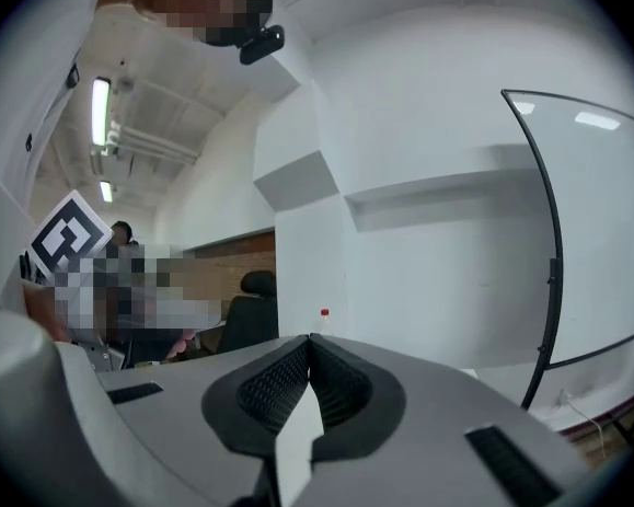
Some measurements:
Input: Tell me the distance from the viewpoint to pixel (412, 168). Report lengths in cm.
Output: about 55cm
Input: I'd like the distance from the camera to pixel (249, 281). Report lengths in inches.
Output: about 43in
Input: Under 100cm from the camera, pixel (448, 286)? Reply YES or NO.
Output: YES
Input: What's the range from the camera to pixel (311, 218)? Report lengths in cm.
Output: about 74cm
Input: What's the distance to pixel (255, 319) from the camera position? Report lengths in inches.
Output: about 38in
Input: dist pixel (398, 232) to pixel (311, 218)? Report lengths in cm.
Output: about 40cm
